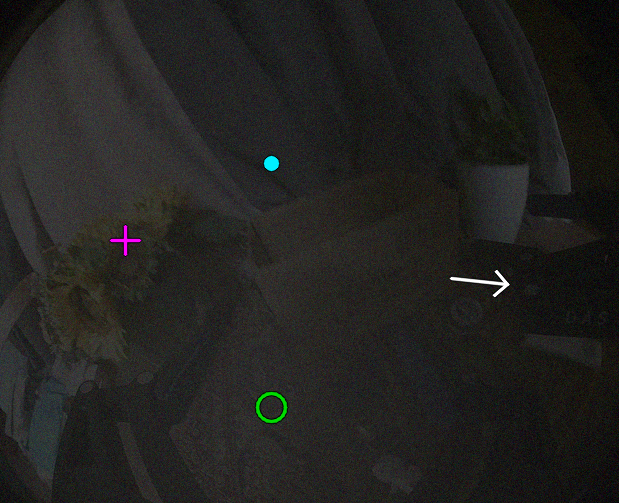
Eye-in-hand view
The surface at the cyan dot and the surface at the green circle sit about 33.3cm from each other.
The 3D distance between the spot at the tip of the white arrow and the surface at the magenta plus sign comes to 47.5cm.
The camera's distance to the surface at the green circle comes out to 24.3cm.
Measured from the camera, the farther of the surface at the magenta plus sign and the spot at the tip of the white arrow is the spot at the tip of the white arrow.
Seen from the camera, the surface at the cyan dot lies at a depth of 33.5cm.
